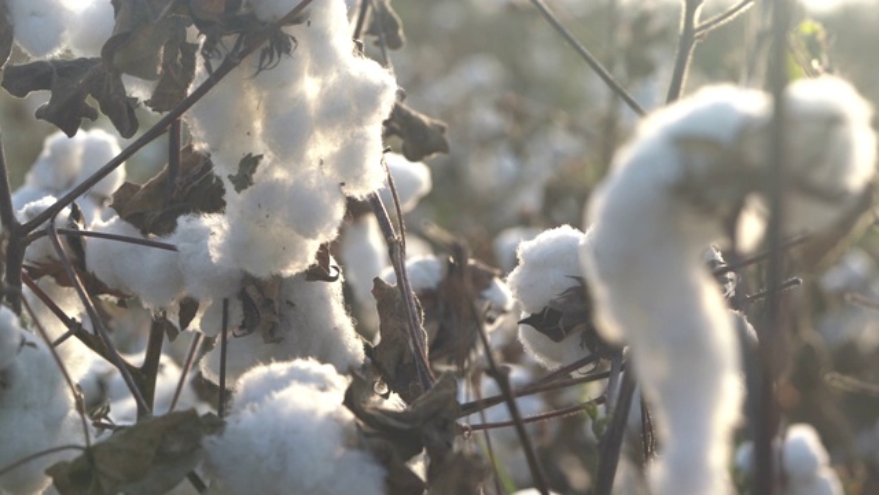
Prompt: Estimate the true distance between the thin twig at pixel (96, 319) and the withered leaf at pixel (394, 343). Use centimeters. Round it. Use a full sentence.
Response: The vector from the thin twig at pixel (96, 319) to the withered leaf at pixel (394, 343) has a length of 13 cm.

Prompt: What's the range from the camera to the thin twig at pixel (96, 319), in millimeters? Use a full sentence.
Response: In this image, the depth of the thin twig at pixel (96, 319) is roughly 841 mm.

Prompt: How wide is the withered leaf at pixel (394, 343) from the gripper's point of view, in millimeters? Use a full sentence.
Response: For the withered leaf at pixel (394, 343), the width is 26 mm.

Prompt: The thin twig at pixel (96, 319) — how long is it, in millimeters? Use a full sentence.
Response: Judging from the image, the thin twig at pixel (96, 319) is about 91 mm long.

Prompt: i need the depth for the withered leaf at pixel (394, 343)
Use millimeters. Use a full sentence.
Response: The estimated depth of the withered leaf at pixel (394, 343) from the camera is 885 mm.

